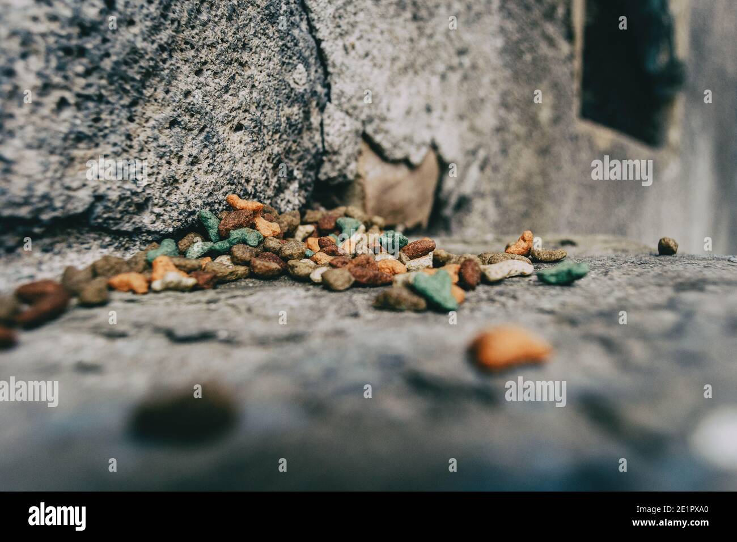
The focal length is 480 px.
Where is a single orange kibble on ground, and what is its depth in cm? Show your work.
Location: (508, 347)
Endpoints: (471, 348), (552, 347)
Span in the image = sqrt((552 - 471)^2 + (348 - 347)^2) = 81 px
Actual span ≈ 1.3 cm
Depth = focal length * actual span / span in the image = 480 * 1.3 / 81 = 7.7 cm
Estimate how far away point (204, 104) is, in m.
0.118
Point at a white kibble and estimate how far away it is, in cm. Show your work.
Location: (506, 270)
Endpoints: (481, 272), (533, 267)
Span in the image = sqrt((533 - 481)^2 + (272 - 267)^2) = 52 px
Actual span ≈ 1.2 cm
Depth = focal length * actual span / span in the image = 480 * 1.2 / 52 = 11.1 cm
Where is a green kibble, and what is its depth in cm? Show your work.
Location: (564, 272)
Endpoints: (537, 278), (588, 269)
Span in the image = sqrt((588 - 537)^2 + (278 - 269)^2) = 52 px
Actual span ≈ 1.1 cm
Depth = focal length * actual span / span in the image = 480 * 1.1 / 52 = 10.2 cm
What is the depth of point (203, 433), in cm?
6.6
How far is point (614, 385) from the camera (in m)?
0.071
